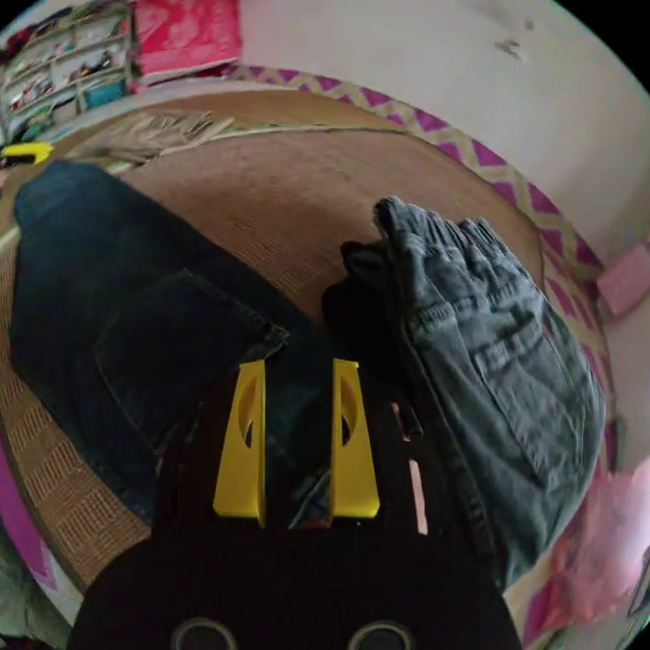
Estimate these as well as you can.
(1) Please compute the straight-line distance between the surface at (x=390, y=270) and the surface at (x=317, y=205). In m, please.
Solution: The estimated distance from the surface at (x=317, y=205) to the surface at (x=390, y=270) is 0.338 m.
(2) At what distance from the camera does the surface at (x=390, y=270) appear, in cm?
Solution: Looking through the camera, the surface at (x=390, y=270) is about 26.4 cm away.
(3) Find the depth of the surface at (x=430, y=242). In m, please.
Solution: The z-distance from the camera to the surface at (x=430, y=242) is 0.258 m.
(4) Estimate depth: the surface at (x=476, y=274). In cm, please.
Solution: The distance between the lens and the surface at (x=476, y=274) is 27.2 cm.
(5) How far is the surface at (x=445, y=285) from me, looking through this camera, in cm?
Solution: The surface at (x=445, y=285) lies at roughly 23.4 cm from the camera.
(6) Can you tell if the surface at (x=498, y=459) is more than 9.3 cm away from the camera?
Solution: Yep.
